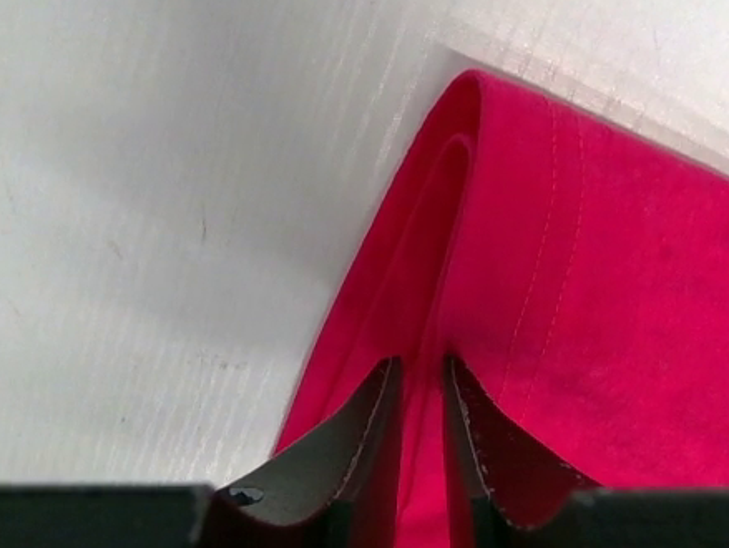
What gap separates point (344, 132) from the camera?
13.9 cm

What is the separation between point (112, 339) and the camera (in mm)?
157

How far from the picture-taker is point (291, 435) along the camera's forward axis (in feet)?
0.541

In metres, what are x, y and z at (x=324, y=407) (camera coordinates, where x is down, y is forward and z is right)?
(0.033, 0.160, -0.010)

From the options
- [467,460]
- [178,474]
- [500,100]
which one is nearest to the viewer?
[467,460]

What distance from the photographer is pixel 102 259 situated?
0.150 meters

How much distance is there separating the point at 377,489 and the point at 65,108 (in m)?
0.101

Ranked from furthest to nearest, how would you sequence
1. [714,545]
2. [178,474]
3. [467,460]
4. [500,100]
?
1. [178,474]
2. [500,100]
3. [467,460]
4. [714,545]

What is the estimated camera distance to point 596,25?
0.430ft

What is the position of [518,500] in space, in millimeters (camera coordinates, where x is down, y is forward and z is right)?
(25, 69, 17)

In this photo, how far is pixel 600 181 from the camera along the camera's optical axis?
5.31 inches

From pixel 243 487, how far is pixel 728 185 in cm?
12.0

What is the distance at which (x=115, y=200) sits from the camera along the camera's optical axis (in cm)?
14.5

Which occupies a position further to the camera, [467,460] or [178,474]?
[178,474]

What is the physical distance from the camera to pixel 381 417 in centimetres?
10.6

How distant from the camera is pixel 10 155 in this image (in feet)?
0.466

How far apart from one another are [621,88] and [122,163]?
0.107 metres

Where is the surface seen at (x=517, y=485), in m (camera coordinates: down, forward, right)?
(0.025, 0.075, 0.018)

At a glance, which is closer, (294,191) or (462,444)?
(462,444)

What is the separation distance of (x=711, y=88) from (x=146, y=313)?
135mm

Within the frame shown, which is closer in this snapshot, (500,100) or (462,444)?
(462,444)

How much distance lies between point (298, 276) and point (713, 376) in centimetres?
10.2

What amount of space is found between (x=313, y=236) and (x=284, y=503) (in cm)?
8.3
